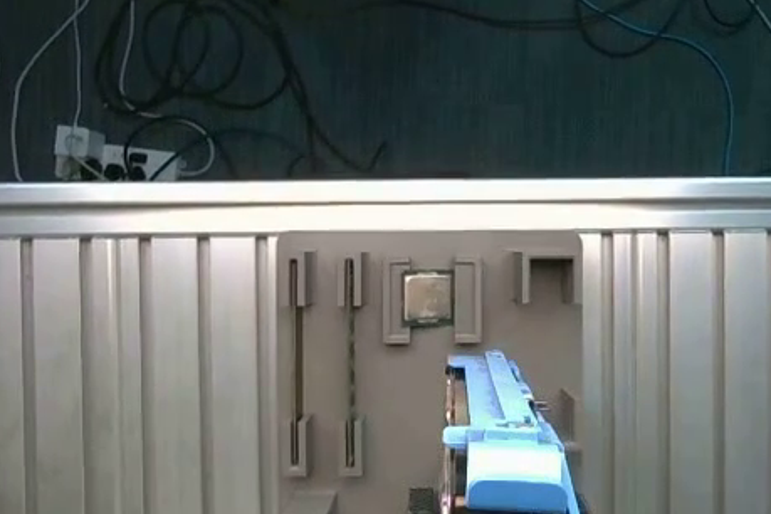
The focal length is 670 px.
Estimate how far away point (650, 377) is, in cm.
46.8
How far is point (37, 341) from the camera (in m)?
0.451
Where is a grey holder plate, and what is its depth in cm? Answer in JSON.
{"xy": [331, 353], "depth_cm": 45.0}
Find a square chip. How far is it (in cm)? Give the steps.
Location: (424, 296)
Endpoints: (427, 271), (427, 325)
Size in the image = 325 - 271 = 54 px
Physical size ≈ 3.6 cm
Distance from the camera = focal length · physical size / size in the image = 670 · 3.6 / 54 = 44.7 cm
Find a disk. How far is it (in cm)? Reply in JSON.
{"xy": [506, 471], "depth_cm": 11.6}
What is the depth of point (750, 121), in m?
1.317
